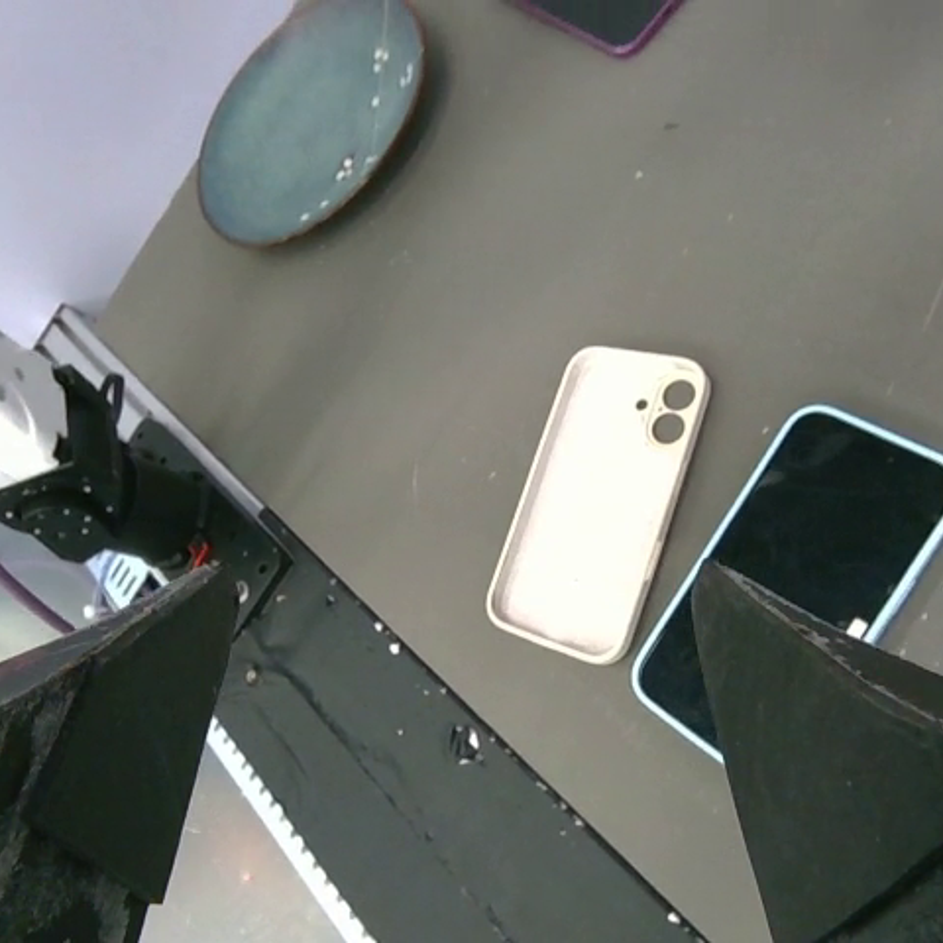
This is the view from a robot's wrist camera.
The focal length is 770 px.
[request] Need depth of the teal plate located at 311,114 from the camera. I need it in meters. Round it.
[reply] The distance from the camera to the teal plate located at 311,114 is 0.58 m.
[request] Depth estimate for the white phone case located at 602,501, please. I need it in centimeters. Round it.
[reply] The distance from the camera to the white phone case located at 602,501 is 38 cm.
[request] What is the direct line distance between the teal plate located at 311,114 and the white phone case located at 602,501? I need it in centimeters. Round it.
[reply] The straight-line distance between the teal plate located at 311,114 and the white phone case located at 602,501 is 40 cm.
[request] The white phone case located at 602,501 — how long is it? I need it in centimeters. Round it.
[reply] A ruler laid along the white phone case located at 602,501 would read about 16 cm.
